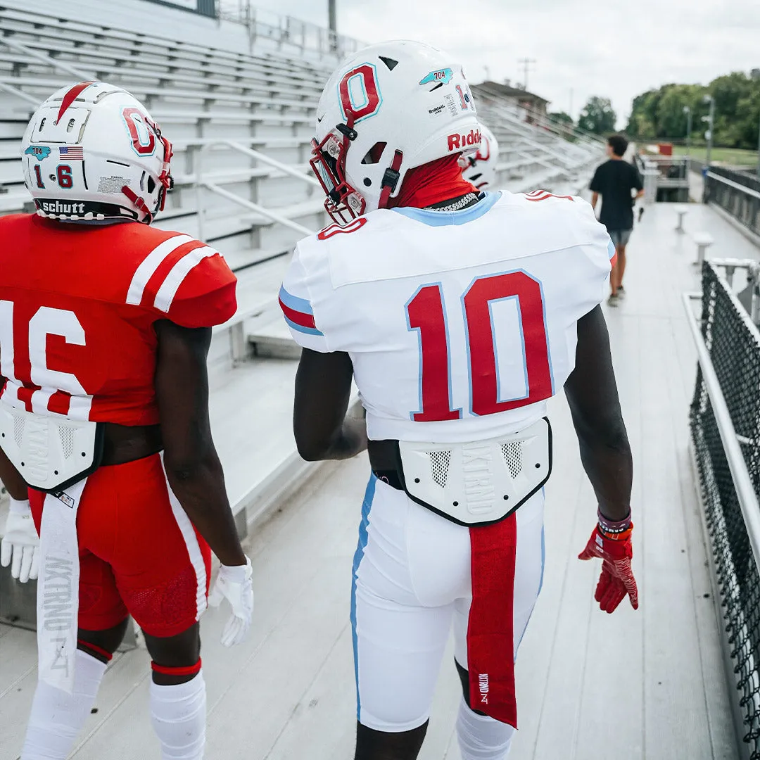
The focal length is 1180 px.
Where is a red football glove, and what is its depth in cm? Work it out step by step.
Position in the image: (613, 568)
Edge pixels: (597, 525), (616, 607)
Size in the image = sqrt((616 - 597)^2 + (607 - 525)^2) = 84 px
Physical size ≈ 16.9 cm
Depth = focal length * physical size / size in the image = 1180 * 16.9 / 84 = 237.4 cm
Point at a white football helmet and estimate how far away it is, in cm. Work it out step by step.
Position in the image: (388, 122)
Edge pixels: (324, 206), (450, 57)
Size in the image = sqrt((450 - 324)^2 + (206 - 57)^2) = 195 px
Physical size ≈ 33.0 cm
Depth = focal length * physical size / size in the image = 1180 * 33.0 / 195 = 199.7 cm
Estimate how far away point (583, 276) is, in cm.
197.5
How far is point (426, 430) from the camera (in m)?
1.961
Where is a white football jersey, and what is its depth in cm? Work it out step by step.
Position in the image: (453, 309)
Edge pixels: (293, 336), (606, 284)
Size in the image = sqrt((606 - 293)^2 + (336 - 284)^2) = 317 px
Physical size ≈ 51.6 cm
Depth = focal length * physical size / size in the image = 1180 * 51.6 / 317 = 192.1 cm
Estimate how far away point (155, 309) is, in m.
2.066
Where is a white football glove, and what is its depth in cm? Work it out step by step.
Position in the image: (236, 598)
Edge pixels: (234, 566), (235, 644)
Size in the image = sqrt((235 - 234)^2 + (644 - 566)^2) = 78 px
Physical size ≈ 15.9 cm
Depth = focal length * physical size / size in the image = 1180 * 15.9 / 78 = 240.5 cm
